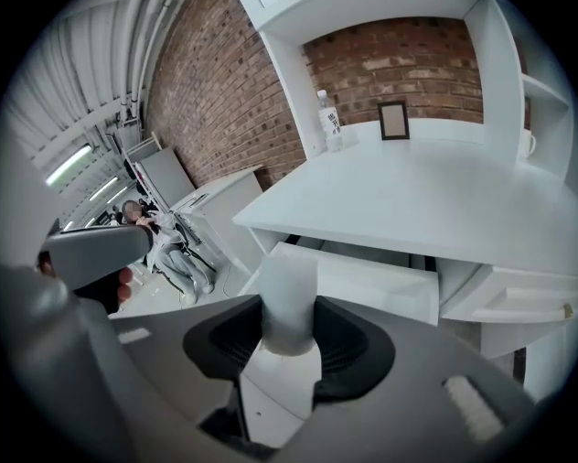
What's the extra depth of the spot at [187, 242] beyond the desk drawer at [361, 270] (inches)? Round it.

39 inches

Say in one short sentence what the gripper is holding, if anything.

The gripper is holding a blurry white object with a rounded, cylinder-like shape.

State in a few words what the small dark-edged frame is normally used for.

Displaying a picture

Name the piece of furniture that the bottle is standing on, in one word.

Desk

